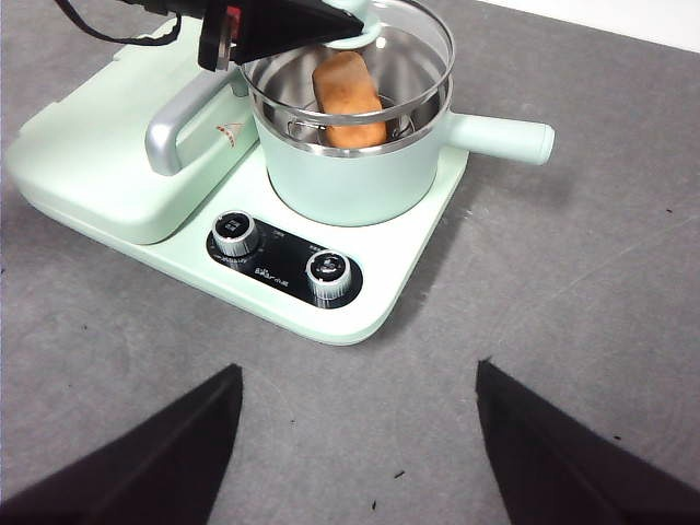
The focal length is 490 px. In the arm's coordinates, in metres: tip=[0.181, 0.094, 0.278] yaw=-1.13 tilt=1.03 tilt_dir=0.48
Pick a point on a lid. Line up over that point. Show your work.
Lid: pixel (421, 45)
Where the gripper would land: below the picture
Offset right in the picture ≈ 0.041 m
Offset up in the picture ≈ 0.323 m
Picture right, in the arm's axes = (cos(yaw), sin(yaw)) = (cos(-1.13), sin(-1.13)) = (0.427, -0.904)
Picture up, in the arm's axes = (-sin(yaw), cos(yaw)) = (0.904, 0.427)
Move = offset right × picture right + offset up × picture up = 0.041 × (0.427, -0.904) + 0.323 × (0.904, 0.427) = (0.309, 0.101) m
Target = tip + move = (0.181, 0.094) + (0.309, 0.101) = (0.490, 0.195) m
Distance to move = √(0.309² + 0.101²) = 0.325 m
Lined up before the move (within 0.02 m)? 0.325 ≥ 0.02, so no
